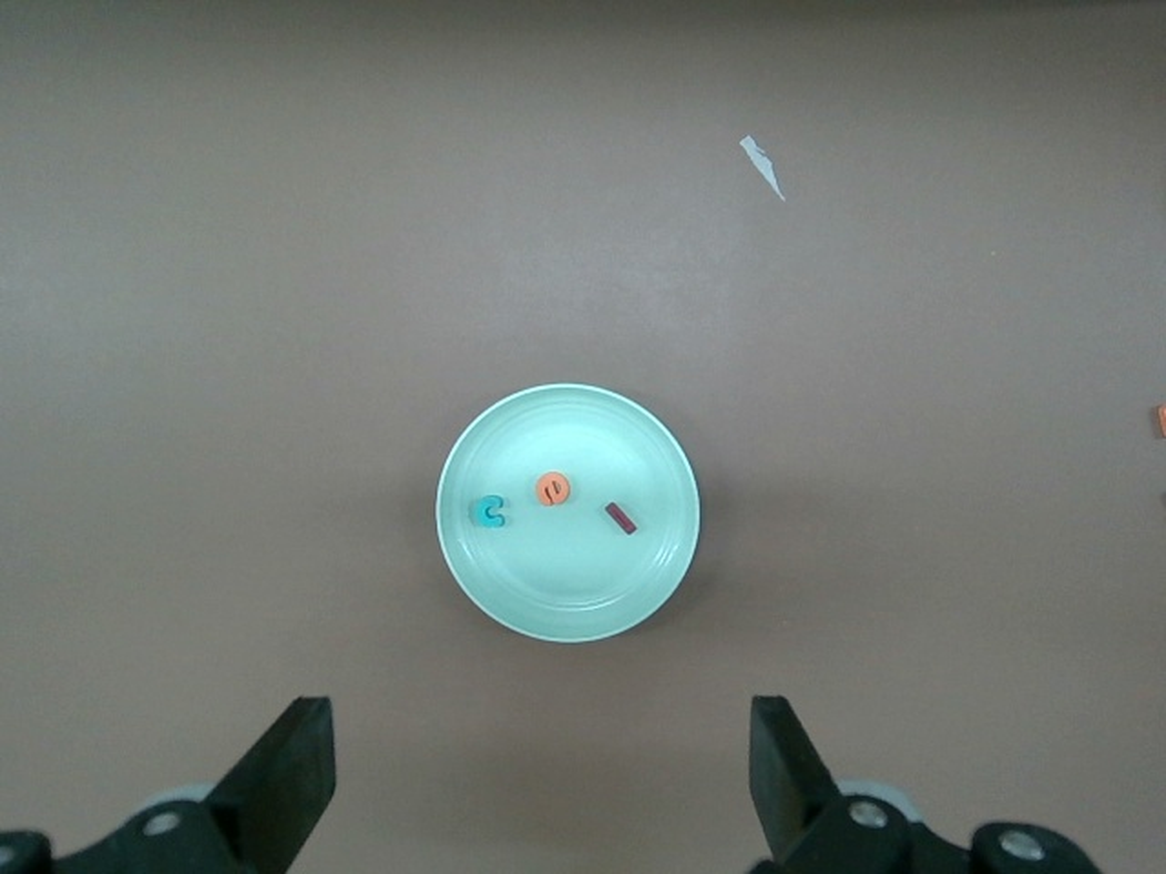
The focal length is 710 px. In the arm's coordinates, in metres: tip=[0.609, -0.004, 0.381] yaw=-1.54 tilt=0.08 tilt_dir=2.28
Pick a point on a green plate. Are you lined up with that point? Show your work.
Green plate: at (560, 572)
Going straight down, the gripper lands at: (605, 457)
Error right in the picture ≈ -0.038 m
Error up in the picture ≈ -0.090 m
Picture right, in the arm's axes = (cos(yaw), sin(yaw)) = (cos(-1.54), sin(-1.54)) = (0.031, -1.000)
Picture up, in the arm's axes = (-sin(yaw), cos(yaw)) = (1.000, 0.031)
Move = error right × picture right + error up × picture up = -0.038 × (0.031, -1.000) + (-0.090) × (1.000, 0.031) = (-0.091, 0.035) m
New position = tip + move = (0.609, -0.004) + (-0.091, 0.035) = (0.518, 0.031) m
Distance to move = √((-0.091)² + 0.035²) = 0.097 m
Lined up (within 0.02 m)? 0.097 ≥ 0.02, so no
